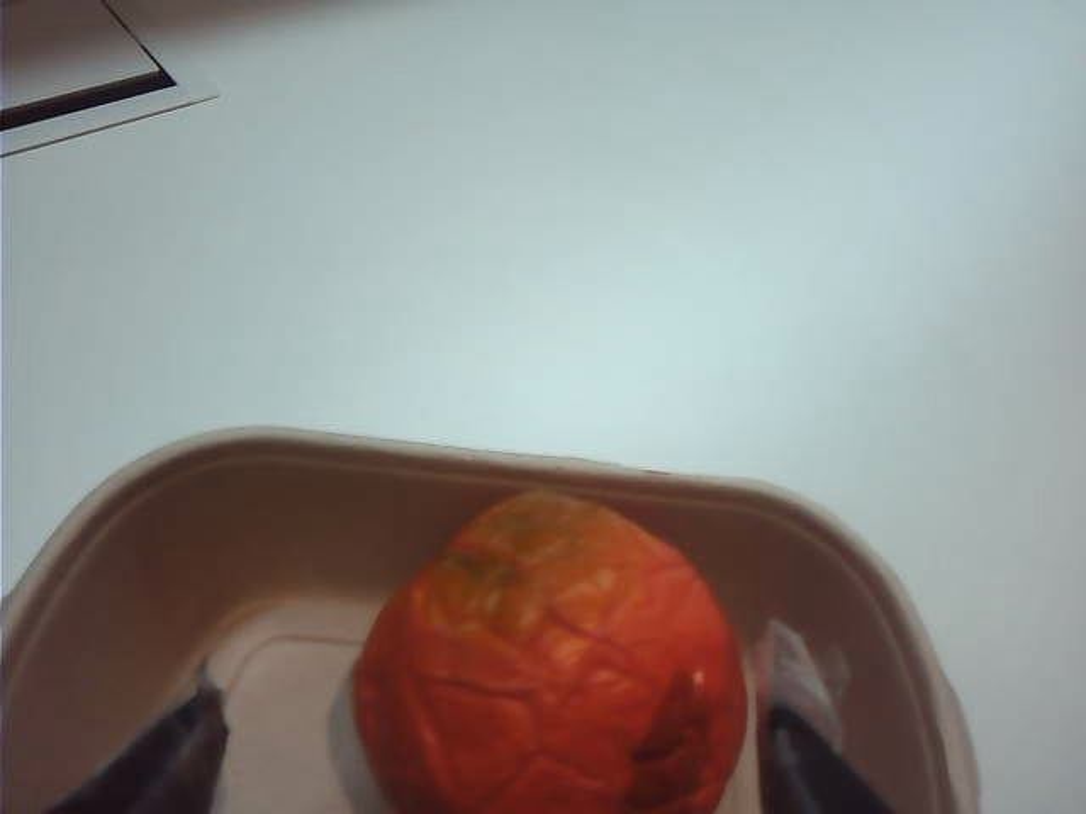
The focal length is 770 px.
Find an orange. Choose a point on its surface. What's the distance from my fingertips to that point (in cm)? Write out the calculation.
Where the fingertips would meet: pixel (482, 717), depth ≈ 9.5 cm
Orange: pixel (555, 665), depth ≈ 12.5 cm
Ahead = object depth - fingertip depth = 12.5 - 9.5 = 3.0 cm
Right of the fingertips ≈ 0.9 cm
Down from the fingertips ≈ 0.4 cm
Total distance = √(ahead² + right² + down²) = √(3.0² + 0.9² + 0.4²) = 3.2 cm
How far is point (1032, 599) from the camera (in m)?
0.23
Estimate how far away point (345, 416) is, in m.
0.24
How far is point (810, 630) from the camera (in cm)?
19.0
